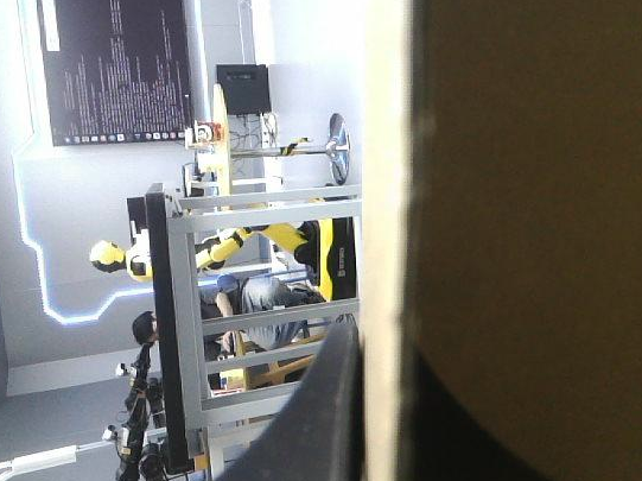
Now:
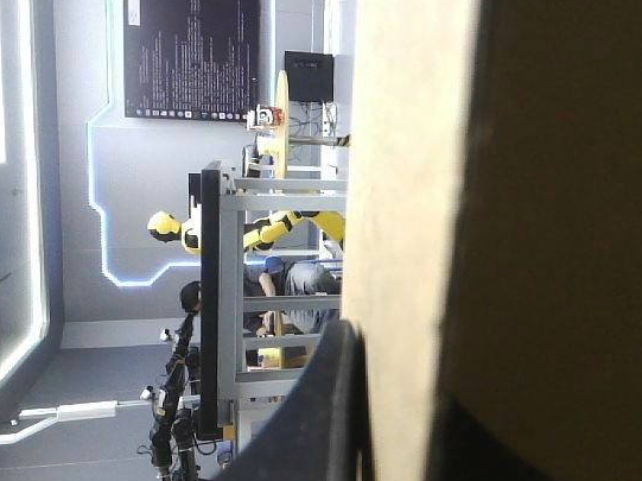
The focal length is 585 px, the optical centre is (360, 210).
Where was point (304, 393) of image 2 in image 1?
on the gripper
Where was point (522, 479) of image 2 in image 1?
on the gripper
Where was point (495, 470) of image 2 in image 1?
on the gripper
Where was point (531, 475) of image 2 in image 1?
on the gripper
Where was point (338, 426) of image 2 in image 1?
on the gripper
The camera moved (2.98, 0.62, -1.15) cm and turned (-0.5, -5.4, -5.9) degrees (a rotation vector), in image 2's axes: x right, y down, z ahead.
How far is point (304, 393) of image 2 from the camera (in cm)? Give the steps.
In image 1: it moves with the camera, so can't triangulate
Depth by eye ≈ 8.8 cm
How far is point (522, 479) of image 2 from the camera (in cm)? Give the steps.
In image 1: it moves with the camera, so can't triangulate
Depth by eye ≈ 6.5 cm
